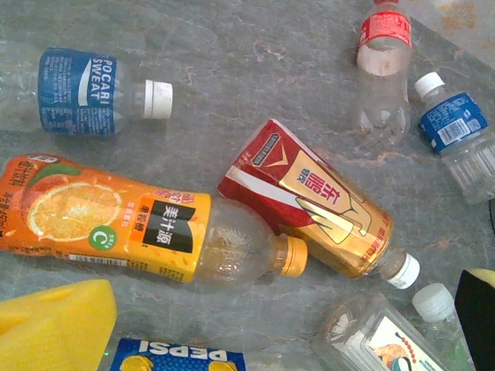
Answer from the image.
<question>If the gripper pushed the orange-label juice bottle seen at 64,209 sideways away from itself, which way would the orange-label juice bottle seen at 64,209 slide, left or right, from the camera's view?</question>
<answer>Left</answer>
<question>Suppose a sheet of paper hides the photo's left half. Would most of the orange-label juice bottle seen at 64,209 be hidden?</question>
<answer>Yes</answer>
